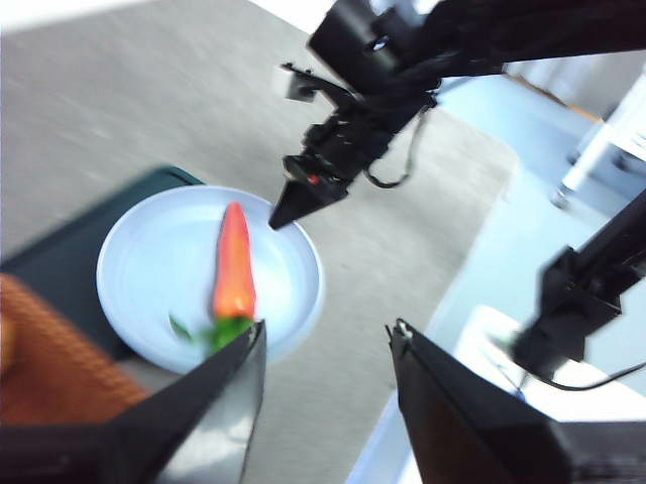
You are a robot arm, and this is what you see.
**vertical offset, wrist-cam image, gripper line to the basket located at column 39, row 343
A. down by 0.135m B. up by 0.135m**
A

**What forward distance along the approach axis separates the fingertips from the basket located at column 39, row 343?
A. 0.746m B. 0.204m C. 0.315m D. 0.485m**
B

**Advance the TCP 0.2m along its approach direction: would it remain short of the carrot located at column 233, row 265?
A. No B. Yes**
B

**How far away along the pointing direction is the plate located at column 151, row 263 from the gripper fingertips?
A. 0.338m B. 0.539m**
A

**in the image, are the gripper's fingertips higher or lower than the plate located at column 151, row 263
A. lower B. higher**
A

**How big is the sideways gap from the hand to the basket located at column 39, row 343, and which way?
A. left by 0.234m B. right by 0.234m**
A

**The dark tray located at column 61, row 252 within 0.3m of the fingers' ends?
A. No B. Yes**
A

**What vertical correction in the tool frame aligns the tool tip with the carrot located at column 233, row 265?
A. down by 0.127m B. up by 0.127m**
A

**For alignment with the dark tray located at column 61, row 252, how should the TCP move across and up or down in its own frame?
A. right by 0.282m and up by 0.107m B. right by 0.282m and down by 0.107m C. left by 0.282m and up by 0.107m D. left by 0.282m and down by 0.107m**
D

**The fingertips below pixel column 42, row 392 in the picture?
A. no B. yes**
A

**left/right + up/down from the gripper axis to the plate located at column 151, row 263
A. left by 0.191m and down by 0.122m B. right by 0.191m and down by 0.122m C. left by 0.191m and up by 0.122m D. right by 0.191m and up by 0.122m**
A

